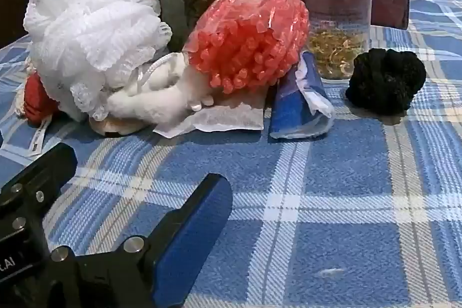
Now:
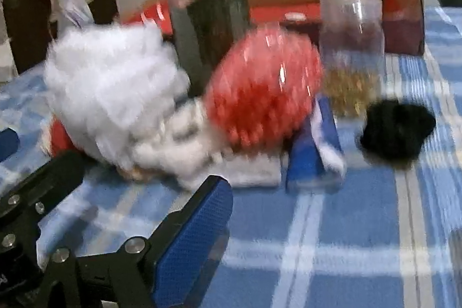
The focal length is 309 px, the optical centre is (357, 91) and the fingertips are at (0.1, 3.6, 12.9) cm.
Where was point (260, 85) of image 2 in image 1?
[247, 25]
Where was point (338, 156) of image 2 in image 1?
[326, 102]
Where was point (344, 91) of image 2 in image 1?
[329, 51]
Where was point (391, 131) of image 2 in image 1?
[379, 81]
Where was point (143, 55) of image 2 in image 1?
[127, 1]
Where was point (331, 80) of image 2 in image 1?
[317, 38]
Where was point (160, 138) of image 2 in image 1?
[138, 87]
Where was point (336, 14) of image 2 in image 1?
out of view
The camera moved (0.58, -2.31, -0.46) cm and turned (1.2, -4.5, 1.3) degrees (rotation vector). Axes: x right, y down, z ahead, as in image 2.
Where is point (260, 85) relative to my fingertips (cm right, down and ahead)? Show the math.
In image 1: (247, 25)
Lens distortion: small
Without the rotation = (247, 25) rotated by (-1.2, 4.5, -1.3) degrees = (273, 35)
Shift in y = 35 − 85 = -50 px
Pixels from centre = 35 − 91 = -56 px
Depth = (focal length × move down − pixels from centre × move ahead) ÷ shift = (309 × (-2.31) − (-56) × (-0.46)) ÷ (-50) = (-713.79 − 25.76) ÷ (-50) = -739.55 ÷ (-50) = 14.8 cm
Right of the camera ≈ -4.8 cm
Down from the camera ≈ -0.3 cm
From the fingertips = (right, down, depth) − fingertips = (-4.8, -0.3, 14.8) − (0.1, 3.6, 12.9) = (-4.9, -3.9, 1.9) cm
Would closing now pinch that exact spot? no
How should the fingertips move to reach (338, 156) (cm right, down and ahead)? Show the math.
In image 1: (326, 102)
Lens distortion: small
Without the rotation = (326, 102) rotated by (-1.2, 4.5, -1.3) degrees = (351, 109)
Shift in y = 109 − 156 = -47 px
Pixels from centre = 109 − 91 = 18 px
Depth = (focal length × move down − pixels from centre × move ahead) ÷ shift = (309 × (-2.31) − 18 × (-0.46)) ÷ (-47) = (-713.79 − (-8.28)) ÷ (-47) = -705.51 ÷ (-47) = 15.0 cm
Right of the camera = (x − centre x) × depth ÷ focal length = (338 − 357) × 15.0 ÷ 309 = -0.9 cm
Down from the camera = (y − centre y) × depth ÷ focal length = (156 − 91) × 15.0 ÷ 309 = 3.2 cm
From the fingertips = (right, down, depth) − fingertips = (-0.9, 3.2, 15.0) − (0.1, 3.6, 12.9) = (-1.0, -0.4, 2.1) cm
Would closing now pinch that exact spot? no
